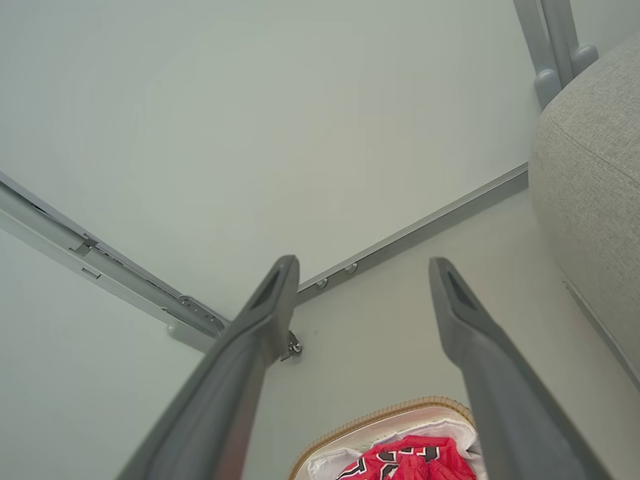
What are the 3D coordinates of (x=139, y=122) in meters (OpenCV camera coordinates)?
(-0.324, -0.212, 0.615)

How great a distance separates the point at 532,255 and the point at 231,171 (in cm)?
60.6

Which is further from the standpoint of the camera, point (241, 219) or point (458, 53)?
point (241, 219)

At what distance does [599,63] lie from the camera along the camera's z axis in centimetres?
29.3

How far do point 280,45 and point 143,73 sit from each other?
0.762 ft

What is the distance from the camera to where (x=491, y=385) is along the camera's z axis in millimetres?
64

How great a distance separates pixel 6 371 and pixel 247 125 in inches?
22.00

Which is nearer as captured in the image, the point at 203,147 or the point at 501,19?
the point at 501,19

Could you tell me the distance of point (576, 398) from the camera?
40.1cm

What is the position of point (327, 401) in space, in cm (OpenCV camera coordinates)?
(1.7, 33.3, 67.6)

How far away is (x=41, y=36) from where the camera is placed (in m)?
0.524

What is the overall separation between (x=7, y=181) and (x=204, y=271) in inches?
16.54

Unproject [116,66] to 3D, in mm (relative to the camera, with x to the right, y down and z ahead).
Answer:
(-331, -283, 553)

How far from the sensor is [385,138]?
24.26 inches

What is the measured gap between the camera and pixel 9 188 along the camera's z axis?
697 mm

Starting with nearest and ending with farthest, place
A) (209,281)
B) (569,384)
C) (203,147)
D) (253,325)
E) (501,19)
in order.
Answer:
1. (253,325)
2. (569,384)
3. (501,19)
4. (203,147)
5. (209,281)

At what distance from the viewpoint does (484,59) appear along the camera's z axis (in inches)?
20.44

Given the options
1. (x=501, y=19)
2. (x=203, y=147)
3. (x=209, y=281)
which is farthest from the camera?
(x=209, y=281)

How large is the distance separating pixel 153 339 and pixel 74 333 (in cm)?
15.2

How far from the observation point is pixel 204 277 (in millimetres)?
870

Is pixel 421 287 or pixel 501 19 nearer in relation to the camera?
pixel 501 19

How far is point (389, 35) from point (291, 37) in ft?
0.513

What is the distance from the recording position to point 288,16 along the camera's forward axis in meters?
0.502
